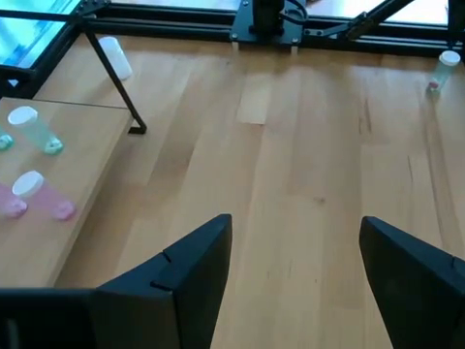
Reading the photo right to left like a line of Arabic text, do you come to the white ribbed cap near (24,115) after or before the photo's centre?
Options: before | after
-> after
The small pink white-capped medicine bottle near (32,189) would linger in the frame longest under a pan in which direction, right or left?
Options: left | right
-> left
